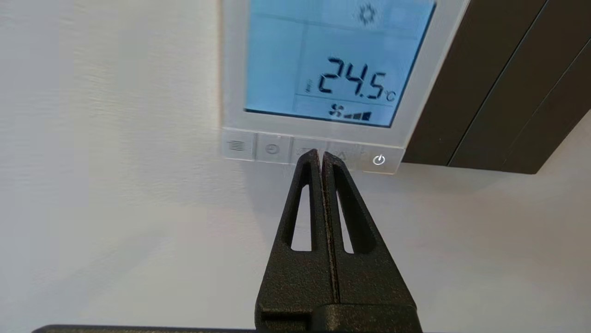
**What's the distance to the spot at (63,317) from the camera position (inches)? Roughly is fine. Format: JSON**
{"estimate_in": 9}

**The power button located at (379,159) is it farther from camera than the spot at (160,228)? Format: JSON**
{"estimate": false}

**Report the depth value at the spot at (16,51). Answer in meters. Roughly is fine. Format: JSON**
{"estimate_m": 0.12}

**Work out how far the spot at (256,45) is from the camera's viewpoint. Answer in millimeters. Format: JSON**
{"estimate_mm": 106}

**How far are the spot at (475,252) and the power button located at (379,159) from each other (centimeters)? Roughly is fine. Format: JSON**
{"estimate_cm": 13}

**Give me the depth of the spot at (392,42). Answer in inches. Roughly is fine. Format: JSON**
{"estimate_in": 4}

